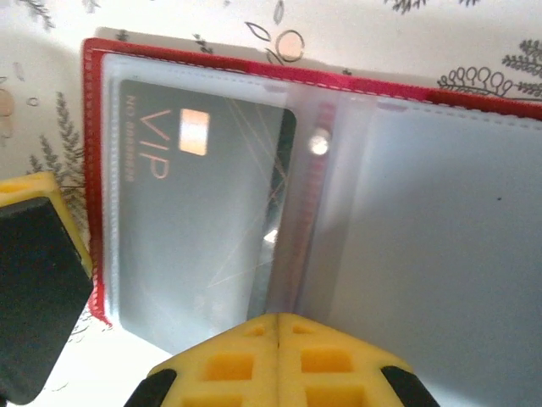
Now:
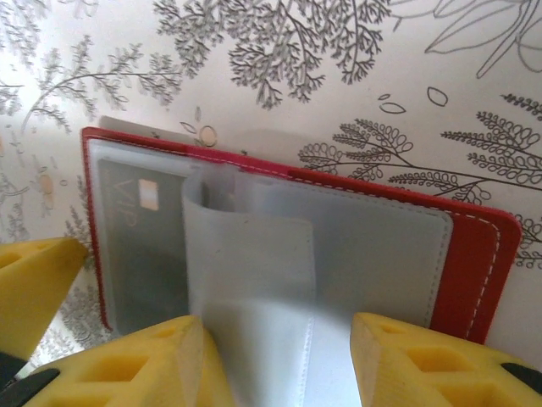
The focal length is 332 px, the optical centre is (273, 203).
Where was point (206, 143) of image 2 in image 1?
[284, 57]
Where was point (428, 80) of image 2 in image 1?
out of view
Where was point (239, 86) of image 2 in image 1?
out of view
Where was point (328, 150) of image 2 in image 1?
[489, 78]
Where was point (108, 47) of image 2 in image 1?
out of view
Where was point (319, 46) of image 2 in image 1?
out of view
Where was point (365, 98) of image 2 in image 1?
out of view
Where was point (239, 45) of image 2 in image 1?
out of view
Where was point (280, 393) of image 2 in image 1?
hidden
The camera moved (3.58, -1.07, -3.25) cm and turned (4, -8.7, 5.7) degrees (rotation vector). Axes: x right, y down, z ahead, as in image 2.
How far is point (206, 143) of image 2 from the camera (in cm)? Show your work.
In image 1: (284, 57)
Lens distortion: small
With the camera's turn undone = (284, 57) rotated by (-4, 8.7, -5.7) degrees = (321, 79)
Shift in x = 321 - 206 = 115 px
Pixels from centre = 321 - 273 = 48 px
Depth = (focal length × move right - pixels from centre × move ahead) / shift = (332 × 3.58 - 48 × (-3.25)) / 115 = (1188.56 - (-156)) / 115 = 1344.56 / 115 = 11.7 cm
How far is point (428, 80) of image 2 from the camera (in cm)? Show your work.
In image 1: out of view, so can't triangulate
Depth ≈ 7.7 cm
